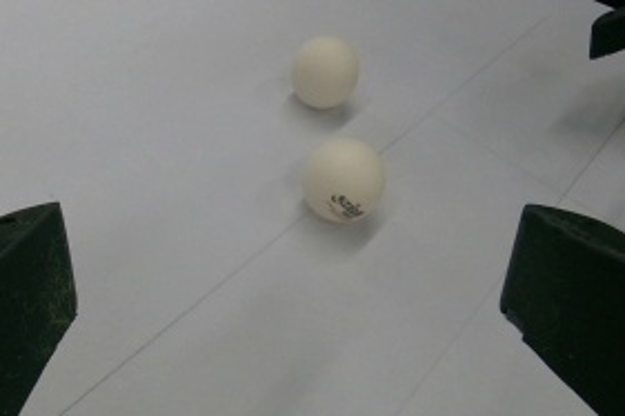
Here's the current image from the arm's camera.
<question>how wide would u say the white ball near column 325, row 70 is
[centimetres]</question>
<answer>3.8</answer>
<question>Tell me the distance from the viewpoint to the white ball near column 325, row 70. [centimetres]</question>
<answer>26.6</answer>
